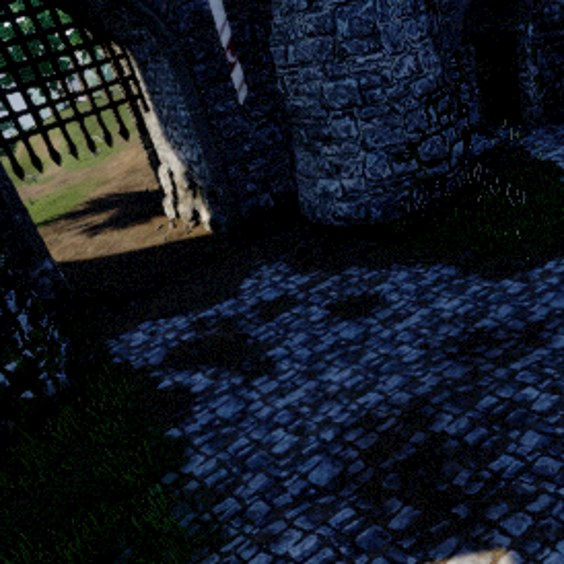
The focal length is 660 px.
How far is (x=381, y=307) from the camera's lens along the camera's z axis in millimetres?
12976

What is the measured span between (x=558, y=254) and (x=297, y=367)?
18.9ft

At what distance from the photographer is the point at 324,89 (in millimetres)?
16041

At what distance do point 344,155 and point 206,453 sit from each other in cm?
882

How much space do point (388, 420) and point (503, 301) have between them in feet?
13.0

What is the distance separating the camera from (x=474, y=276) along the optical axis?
13.1 metres

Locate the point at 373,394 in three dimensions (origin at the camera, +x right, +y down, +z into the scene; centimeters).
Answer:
(151, 183, 1031)

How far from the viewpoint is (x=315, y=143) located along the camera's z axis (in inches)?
680

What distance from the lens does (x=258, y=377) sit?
12.0 m

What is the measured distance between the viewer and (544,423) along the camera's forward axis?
8342mm

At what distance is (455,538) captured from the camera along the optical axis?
7026 mm

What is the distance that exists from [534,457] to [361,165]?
9957mm

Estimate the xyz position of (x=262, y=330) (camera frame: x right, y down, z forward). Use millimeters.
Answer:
(-301, 1052, 13466)

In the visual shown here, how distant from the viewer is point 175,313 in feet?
50.2

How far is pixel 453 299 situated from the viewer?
12.5 meters

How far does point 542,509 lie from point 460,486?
1.11 m

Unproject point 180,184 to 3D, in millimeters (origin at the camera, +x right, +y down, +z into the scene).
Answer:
(-2779, -2673, 20759)
